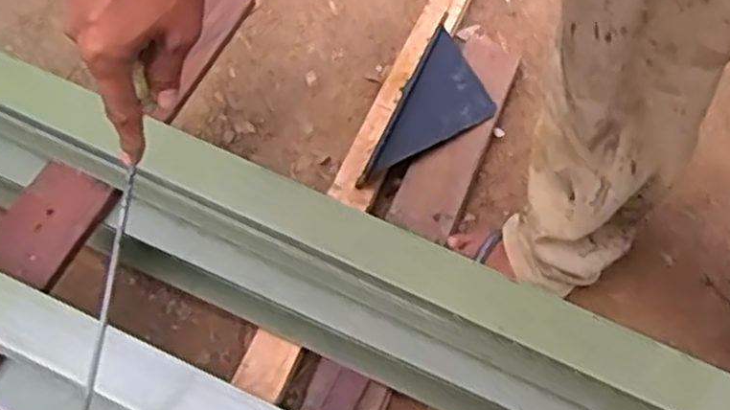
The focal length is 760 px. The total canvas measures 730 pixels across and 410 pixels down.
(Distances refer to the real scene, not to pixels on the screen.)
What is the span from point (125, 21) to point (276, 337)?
2.005 feet

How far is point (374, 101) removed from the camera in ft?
3.81

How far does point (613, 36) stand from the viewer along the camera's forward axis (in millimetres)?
638

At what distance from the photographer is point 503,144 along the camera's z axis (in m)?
1.15

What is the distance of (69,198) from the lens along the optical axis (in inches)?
34.26

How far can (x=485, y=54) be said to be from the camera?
117.0cm

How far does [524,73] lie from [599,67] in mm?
528

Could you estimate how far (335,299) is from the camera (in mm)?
833

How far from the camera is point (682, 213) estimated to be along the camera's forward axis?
3.656ft

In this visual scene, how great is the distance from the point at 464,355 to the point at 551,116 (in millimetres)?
287

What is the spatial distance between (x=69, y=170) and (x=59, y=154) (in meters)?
0.02

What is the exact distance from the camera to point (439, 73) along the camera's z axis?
44.07 inches

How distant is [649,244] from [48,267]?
785 millimetres

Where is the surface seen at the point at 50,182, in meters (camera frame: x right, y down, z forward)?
(-0.347, -0.030, 0.880)

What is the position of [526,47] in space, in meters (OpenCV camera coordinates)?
(0.266, -0.260, 1.204)

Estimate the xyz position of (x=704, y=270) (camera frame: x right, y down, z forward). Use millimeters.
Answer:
(496, 93, 1090)

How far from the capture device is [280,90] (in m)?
1.22
